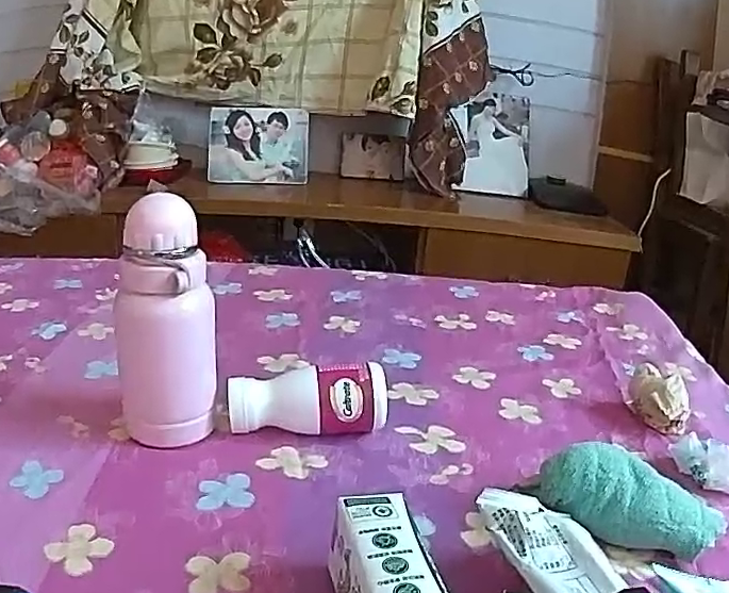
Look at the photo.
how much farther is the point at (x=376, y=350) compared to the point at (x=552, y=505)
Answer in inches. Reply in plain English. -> Along the optical axis, the point at (x=376, y=350) is offset behind the point at (x=552, y=505) by 9.5 in.
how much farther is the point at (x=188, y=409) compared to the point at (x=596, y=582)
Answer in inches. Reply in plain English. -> Along the optical axis, the point at (x=188, y=409) is offset behind the point at (x=596, y=582) by 5.7 in.
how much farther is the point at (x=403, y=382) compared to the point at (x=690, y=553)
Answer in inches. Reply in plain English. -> Along the optical axis, the point at (x=403, y=382) is offset behind the point at (x=690, y=553) by 8.4 in.
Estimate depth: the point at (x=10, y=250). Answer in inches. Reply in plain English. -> Along the camera's viewing axis, the point at (x=10, y=250) is 55.6 in out.
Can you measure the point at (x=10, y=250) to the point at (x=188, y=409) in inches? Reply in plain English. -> The 3D distance between the point at (x=10, y=250) and the point at (x=188, y=409) comes to 49.1 in.
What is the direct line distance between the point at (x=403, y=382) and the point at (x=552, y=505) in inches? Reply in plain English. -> A straight line from the point at (x=403, y=382) to the point at (x=552, y=505) would be 8.2 in long.
